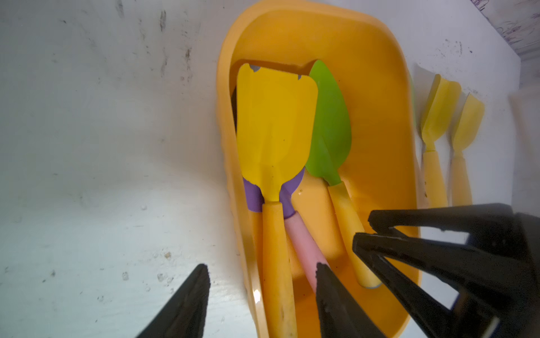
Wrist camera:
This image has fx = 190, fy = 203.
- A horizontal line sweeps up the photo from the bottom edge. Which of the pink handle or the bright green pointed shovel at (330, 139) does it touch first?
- The pink handle.
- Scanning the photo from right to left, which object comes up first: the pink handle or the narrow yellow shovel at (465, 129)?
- The narrow yellow shovel.
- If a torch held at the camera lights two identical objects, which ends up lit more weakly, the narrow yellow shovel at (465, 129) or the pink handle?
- The narrow yellow shovel.
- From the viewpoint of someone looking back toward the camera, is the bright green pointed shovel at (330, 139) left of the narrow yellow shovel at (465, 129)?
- No.
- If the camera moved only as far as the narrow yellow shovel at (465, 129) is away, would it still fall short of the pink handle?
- No.
